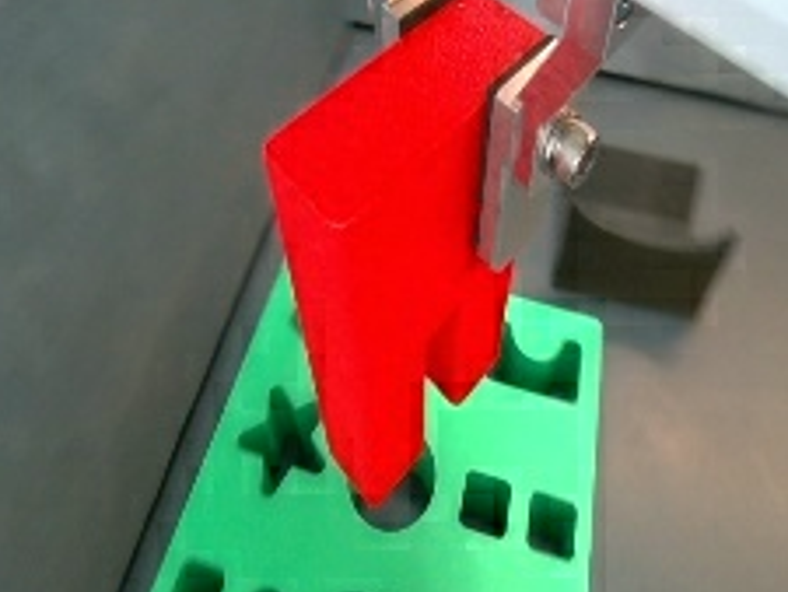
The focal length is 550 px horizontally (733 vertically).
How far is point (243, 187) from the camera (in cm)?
46.0
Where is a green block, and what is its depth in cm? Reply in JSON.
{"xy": [271, 572], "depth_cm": 29.8}
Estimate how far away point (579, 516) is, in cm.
31.6
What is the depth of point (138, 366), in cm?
35.7
